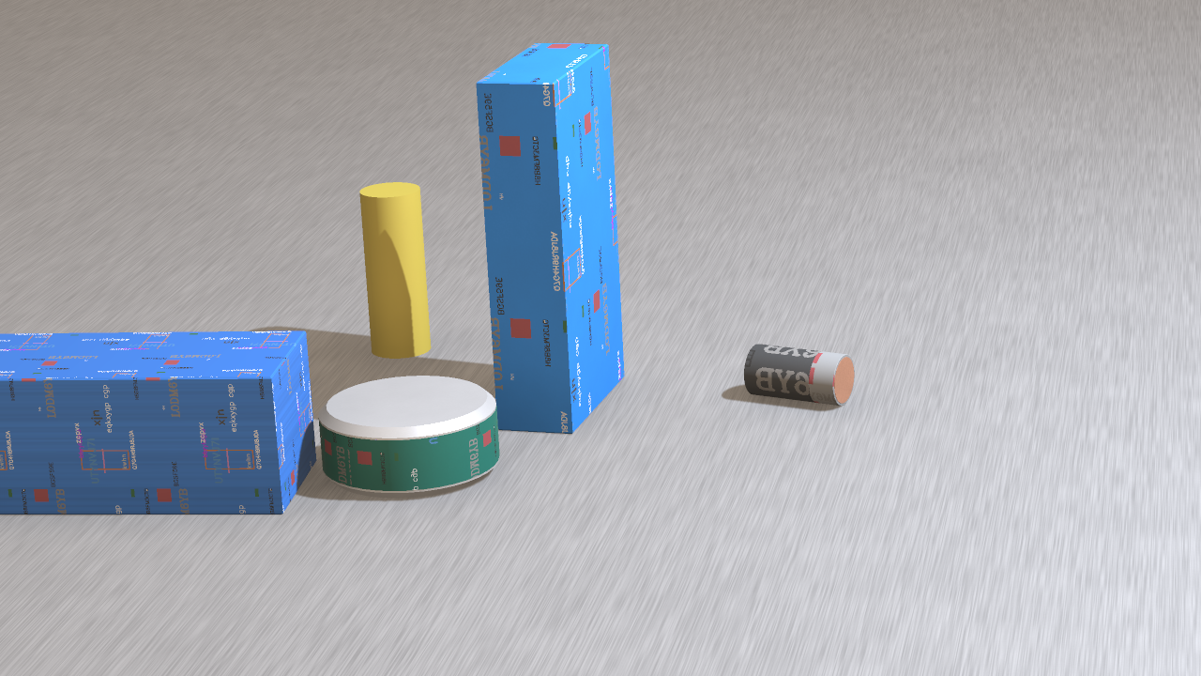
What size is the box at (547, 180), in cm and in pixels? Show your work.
Physical span ≈ 19.6 cm
Endpoints: (541, 43), (560, 433)
Span in pixels = √((560 − 541)² + (433 − 43)²) = 390 px
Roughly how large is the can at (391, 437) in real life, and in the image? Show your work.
Physical span ≈ 8.3 cm
Endpoints: (321, 443), (497, 429)
Span in pixels = √((497 − 321)² + (443 − 429)²) = 177 px
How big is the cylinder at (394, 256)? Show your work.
Physical span ≈ 9.5 cm
Endpoints: (389, 182), (401, 358)
Span in pixels = √((401 − 389)² + (358 − 182)²) = 176 px
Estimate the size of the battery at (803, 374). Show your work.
Physical span ≈ 5.5 cm
Endpoints: (744, 367), (853, 381)
Span in pixels = √((853 − 744)² + (381 − 367)²) = 110 px
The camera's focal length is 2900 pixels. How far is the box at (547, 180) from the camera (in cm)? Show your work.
Distance = focal length × physical span ÷ span in pixels = 2900 × 19.6 ÷ 390 = 145.7 cm
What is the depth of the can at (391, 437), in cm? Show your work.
Distance = focal length × physical span ÷ span in pixels = 2900 × 8.3 ÷ 177 = 136.0 cm
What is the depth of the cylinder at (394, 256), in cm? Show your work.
Distance = focal length × physical span ÷ span in pixels = 2900 × 9.5 ÷ 176 = 156.5 cm
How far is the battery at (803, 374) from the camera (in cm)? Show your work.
Distance = focal length × physical span ÷ span in pixels = 2900 × 5.5 ÷ 110 = 145.0 cm
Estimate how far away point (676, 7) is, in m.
2.482
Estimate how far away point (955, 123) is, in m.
2.023
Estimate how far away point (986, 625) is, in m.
1.179
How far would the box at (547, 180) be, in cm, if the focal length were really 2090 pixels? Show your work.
Distance = focal length × physical span ÷ span in pixels = 2090 × 19.6 ÷ 390 = 105.0 cm
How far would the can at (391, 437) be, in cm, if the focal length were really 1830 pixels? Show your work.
Distance = focal length × physical span ÷ span in pixels = 1830 × 8.3 ÷ 177 = 85.8 cm
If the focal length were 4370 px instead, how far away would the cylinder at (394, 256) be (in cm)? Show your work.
Distance = focal length × physical span ÷ span in pixels = 4370 × 9.5 ÷ 176 = 235.9 cm
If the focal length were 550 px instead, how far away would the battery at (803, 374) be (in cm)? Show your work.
Distance = focal length × physical span ÷ span in pixels = 550 × 5.5 ÷ 110 = 27.5 cm
